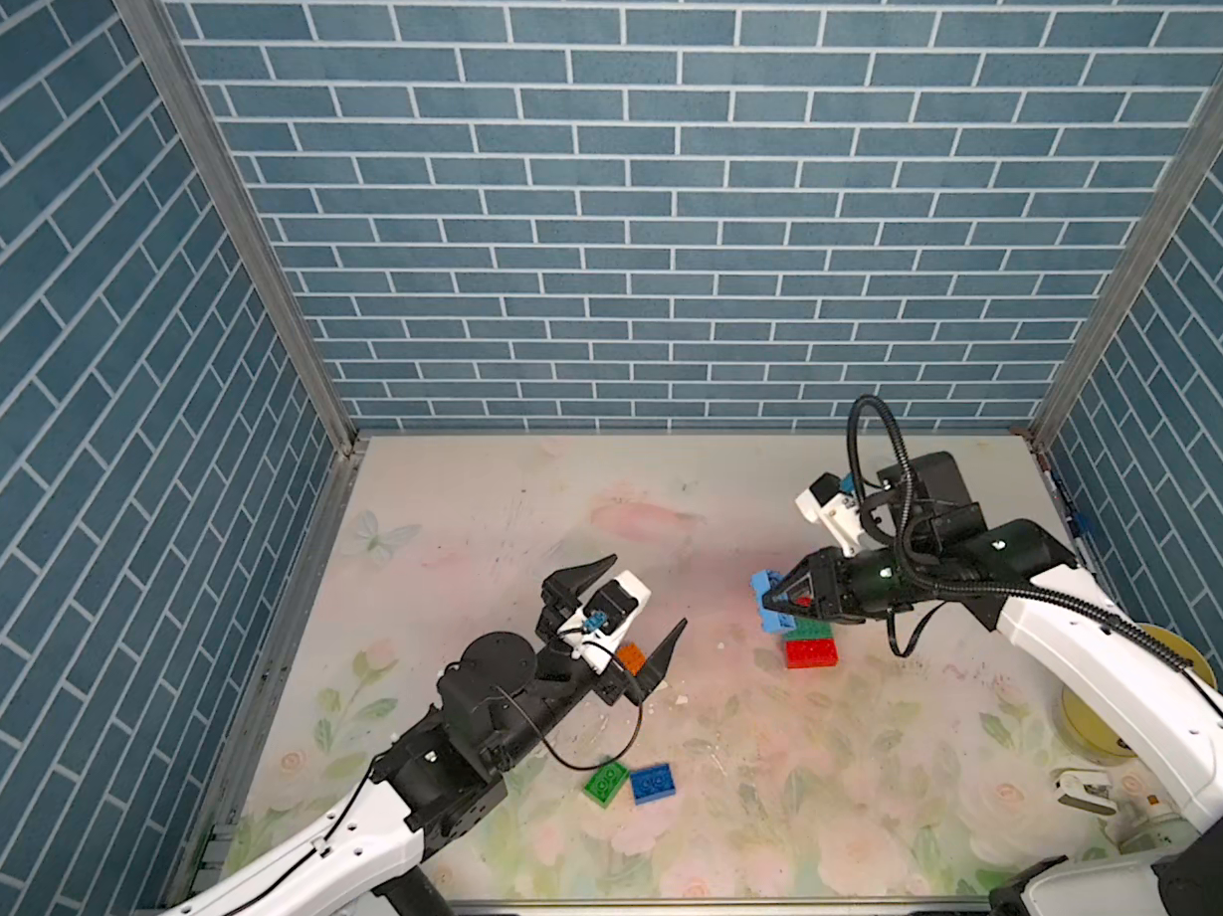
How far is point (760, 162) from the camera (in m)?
0.913
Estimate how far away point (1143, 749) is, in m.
0.478
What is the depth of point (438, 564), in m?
1.069
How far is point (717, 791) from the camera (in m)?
0.865
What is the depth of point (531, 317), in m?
1.092
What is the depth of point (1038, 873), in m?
0.676
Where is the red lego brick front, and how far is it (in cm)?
(800, 652), 93.9 cm
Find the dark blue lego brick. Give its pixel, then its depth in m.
(649, 785), 0.859 m
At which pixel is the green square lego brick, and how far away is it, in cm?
(607, 779), 85.7 cm
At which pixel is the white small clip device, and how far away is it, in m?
(1083, 789), 0.848 m
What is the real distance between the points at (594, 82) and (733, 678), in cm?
74.2
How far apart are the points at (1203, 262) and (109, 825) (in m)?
1.393
